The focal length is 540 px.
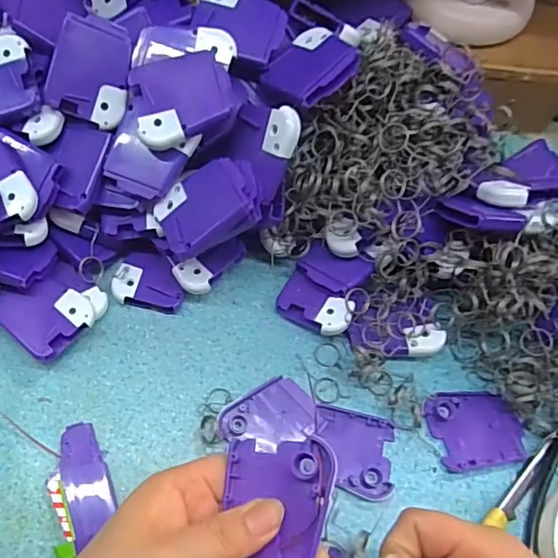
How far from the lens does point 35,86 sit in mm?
350

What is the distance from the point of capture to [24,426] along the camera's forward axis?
328 millimetres

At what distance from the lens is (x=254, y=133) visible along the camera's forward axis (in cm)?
35.8

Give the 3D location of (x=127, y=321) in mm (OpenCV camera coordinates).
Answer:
(-110, 31, 376)

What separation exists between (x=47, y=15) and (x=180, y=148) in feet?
0.419

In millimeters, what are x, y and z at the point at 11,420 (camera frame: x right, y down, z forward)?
(-176, 93, 329)

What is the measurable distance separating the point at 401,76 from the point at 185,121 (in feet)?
0.477

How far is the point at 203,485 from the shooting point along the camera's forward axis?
0.247 metres

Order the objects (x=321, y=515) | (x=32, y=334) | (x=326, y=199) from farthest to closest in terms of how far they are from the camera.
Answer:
(x=326, y=199) → (x=32, y=334) → (x=321, y=515)

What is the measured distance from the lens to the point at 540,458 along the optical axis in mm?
367

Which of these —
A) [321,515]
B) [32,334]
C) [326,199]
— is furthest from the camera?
[326,199]

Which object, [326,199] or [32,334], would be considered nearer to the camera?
[32,334]

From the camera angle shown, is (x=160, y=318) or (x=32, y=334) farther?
(x=160, y=318)

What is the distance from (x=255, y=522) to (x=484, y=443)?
0.654 ft

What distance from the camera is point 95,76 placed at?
1.154 ft

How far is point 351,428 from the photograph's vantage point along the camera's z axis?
360 millimetres

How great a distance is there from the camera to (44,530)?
302mm

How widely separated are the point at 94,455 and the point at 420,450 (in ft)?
0.704

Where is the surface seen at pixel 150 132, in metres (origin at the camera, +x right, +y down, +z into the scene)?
(-0.080, -0.089, 0.335)

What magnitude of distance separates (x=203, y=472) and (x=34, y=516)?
136 millimetres

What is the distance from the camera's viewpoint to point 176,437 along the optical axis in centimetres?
34.3

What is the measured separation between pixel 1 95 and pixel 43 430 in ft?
0.722
